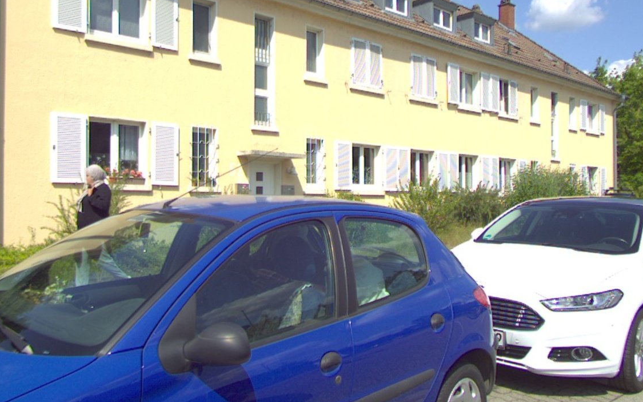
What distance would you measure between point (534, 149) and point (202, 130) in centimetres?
1551

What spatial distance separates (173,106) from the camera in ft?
40.3

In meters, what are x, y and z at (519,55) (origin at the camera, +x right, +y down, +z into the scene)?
(7.94, -5.66, 24.13)

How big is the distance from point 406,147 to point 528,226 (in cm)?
1113

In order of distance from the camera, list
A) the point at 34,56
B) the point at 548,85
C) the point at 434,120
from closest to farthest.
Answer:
the point at 34,56, the point at 434,120, the point at 548,85

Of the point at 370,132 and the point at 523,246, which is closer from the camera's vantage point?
the point at 523,246

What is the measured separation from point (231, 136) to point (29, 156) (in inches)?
187

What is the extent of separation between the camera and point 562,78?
25.1m

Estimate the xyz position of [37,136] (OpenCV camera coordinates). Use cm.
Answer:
(-539, -117, 1018)

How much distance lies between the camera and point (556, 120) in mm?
25619

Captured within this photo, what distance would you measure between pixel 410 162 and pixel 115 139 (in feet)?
31.7

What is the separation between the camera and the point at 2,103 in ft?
32.0

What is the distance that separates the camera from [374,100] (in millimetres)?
17012

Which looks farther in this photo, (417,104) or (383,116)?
(417,104)

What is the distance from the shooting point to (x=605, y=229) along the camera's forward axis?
24.5 feet

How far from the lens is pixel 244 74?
1365 cm

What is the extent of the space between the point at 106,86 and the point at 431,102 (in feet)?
36.5

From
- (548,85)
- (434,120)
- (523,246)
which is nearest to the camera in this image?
(523,246)

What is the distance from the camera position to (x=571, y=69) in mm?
27642

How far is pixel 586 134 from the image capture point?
27.2 metres

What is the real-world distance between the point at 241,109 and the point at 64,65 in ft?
14.2

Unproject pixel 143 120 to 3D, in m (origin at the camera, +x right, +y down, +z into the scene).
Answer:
(-3.81, -1.66, 11.78)

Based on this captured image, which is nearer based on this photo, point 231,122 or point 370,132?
point 231,122
